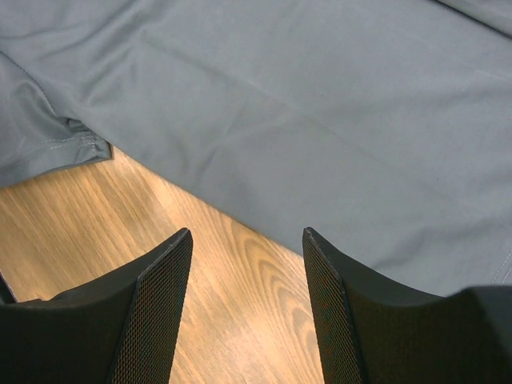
Query: how far forward must the claw go to be level with the grey cloth seen at x=353, y=120
(Unit: centimetres)
Result: 12.7
Query: Tell me if the grey cloth seen at x=353, y=120 is further right than the fingers.
Result: Yes
